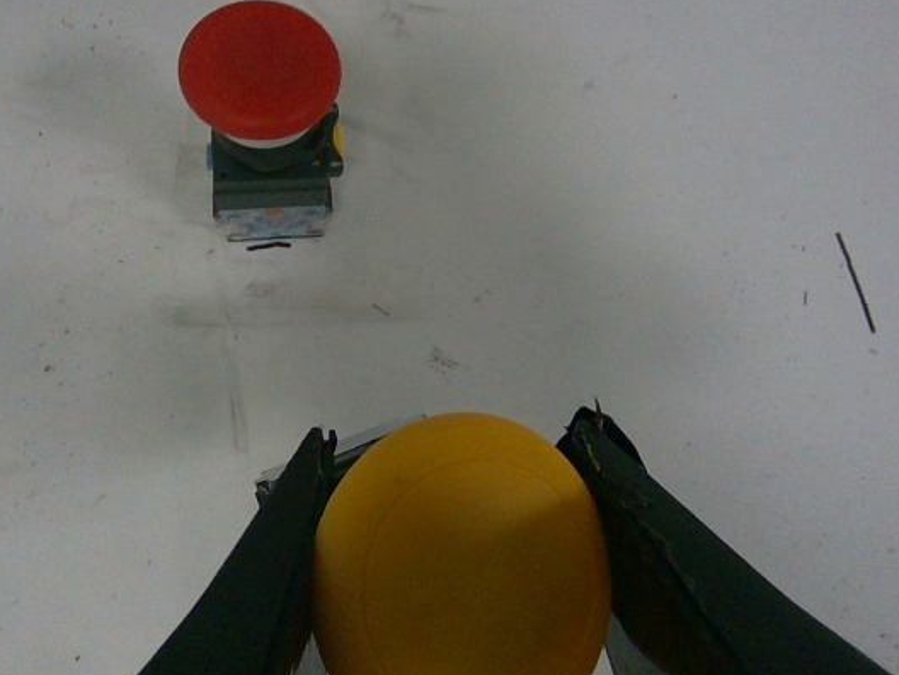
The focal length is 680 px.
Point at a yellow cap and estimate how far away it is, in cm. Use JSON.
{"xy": [462, 561], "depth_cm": 7.5}
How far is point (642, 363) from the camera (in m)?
0.224
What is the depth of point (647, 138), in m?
0.254
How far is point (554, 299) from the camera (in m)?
0.229
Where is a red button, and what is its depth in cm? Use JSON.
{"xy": [257, 67], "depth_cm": 16.1}
